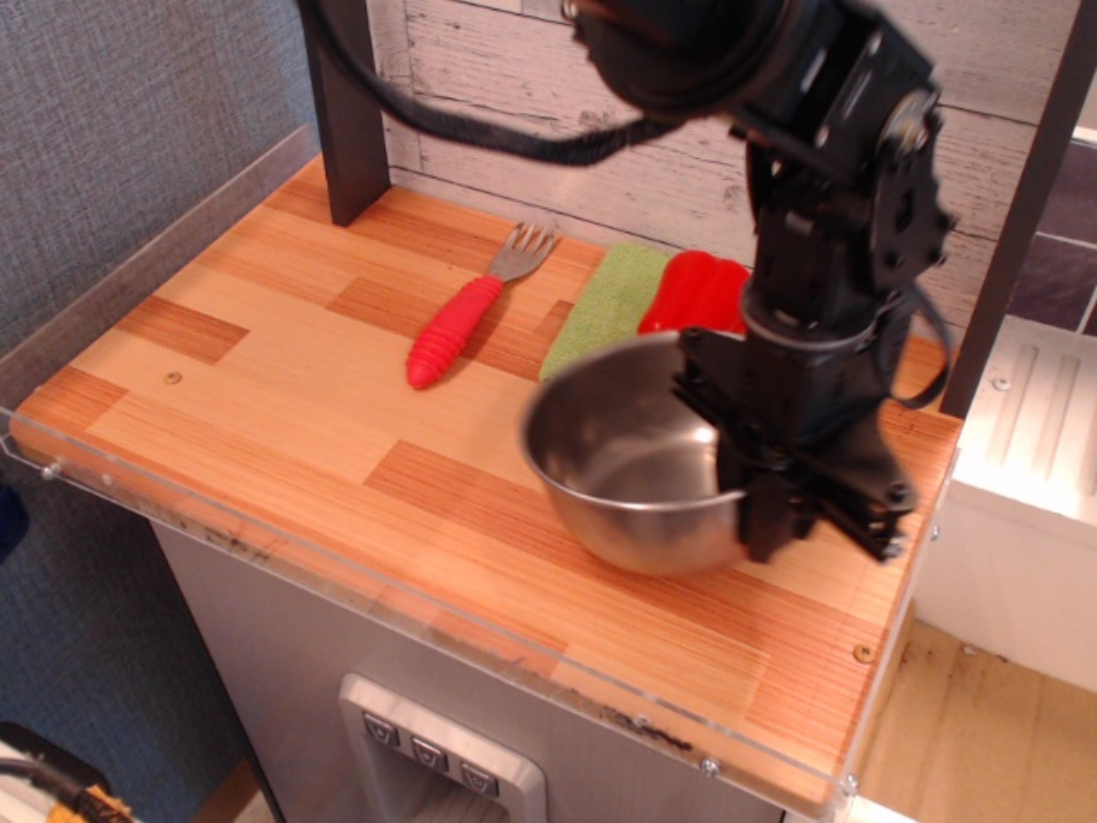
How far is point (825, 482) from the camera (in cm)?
34.3
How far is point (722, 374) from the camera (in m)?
0.355
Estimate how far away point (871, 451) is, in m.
0.328
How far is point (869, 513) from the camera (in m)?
0.333
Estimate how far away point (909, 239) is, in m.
0.284
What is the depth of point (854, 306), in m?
0.301
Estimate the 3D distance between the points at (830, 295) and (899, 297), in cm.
3.6
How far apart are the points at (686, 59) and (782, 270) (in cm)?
12.2
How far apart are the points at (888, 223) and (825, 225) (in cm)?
1.7
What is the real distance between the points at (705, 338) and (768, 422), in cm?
4.6
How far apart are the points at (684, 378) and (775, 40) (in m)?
0.201
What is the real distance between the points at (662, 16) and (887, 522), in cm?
19.7
